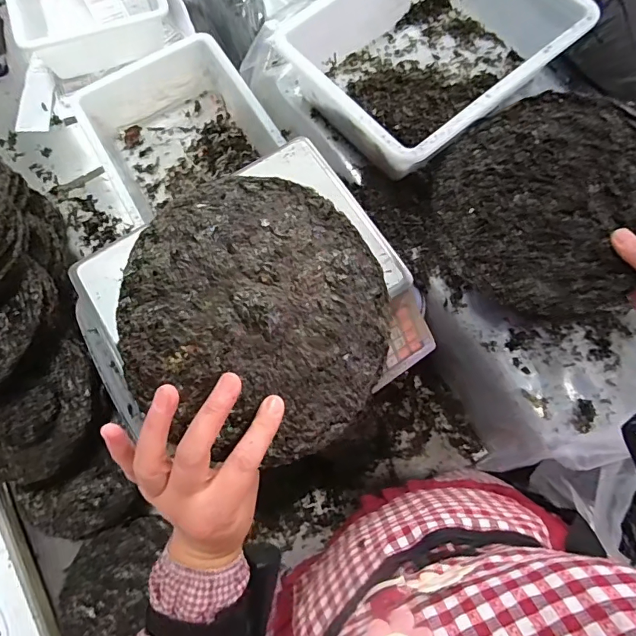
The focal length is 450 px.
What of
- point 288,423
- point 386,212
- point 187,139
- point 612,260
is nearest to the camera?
point 288,423

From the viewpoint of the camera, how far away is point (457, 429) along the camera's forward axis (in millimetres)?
730

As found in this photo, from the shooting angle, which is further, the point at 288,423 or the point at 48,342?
the point at 48,342

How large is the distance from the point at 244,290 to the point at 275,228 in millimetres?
51

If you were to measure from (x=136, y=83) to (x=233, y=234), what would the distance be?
2.242 ft

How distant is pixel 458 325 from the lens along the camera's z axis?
2.012ft

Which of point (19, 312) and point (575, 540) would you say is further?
point (19, 312)

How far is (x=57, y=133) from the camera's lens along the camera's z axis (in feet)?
2.78

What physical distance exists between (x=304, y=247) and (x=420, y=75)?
1.680 ft

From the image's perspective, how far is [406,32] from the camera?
2.343 ft

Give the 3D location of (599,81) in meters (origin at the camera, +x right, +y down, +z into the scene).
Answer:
(0.434, -0.367, 0.701)

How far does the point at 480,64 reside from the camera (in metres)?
0.69

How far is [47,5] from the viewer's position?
886 millimetres

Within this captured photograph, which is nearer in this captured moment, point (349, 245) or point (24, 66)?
point (349, 245)

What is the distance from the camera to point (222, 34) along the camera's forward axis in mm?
878

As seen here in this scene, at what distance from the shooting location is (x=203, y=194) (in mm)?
293

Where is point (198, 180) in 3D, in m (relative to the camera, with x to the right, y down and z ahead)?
(-0.221, -0.255, 0.809)

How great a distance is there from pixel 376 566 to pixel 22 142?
3.112 ft

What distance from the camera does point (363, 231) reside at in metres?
0.53

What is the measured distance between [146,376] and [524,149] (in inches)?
15.35

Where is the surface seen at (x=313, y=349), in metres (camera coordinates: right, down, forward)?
(-0.004, 0.023, 0.338)

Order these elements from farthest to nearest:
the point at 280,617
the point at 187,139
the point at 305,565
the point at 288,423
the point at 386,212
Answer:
the point at 187,139, the point at 386,212, the point at 305,565, the point at 280,617, the point at 288,423

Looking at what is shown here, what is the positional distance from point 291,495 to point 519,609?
1.578 feet
